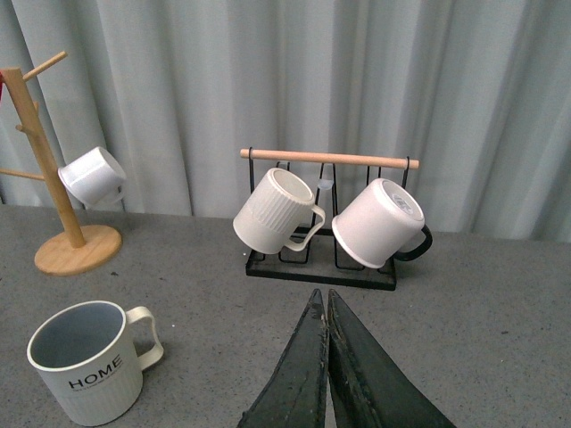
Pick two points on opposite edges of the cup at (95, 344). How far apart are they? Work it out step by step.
Physical size ≈ 11.7 cm
Opposite edges: (69, 307), (135, 400)
Apparent size = √((135 − 69)² + (400 − 307)²) = 114 px
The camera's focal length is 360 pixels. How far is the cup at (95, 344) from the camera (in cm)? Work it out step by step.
Depth = focal length × physical size / apparent size = 360 × 11.7 / 114 = 36.9 cm
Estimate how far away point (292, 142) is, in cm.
62.8
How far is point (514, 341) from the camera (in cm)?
43.8
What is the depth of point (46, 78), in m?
0.566
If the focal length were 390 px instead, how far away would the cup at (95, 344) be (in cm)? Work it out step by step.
Depth = focal length × physical size / apparent size = 390 × 11.7 / 114 = 40.0 cm
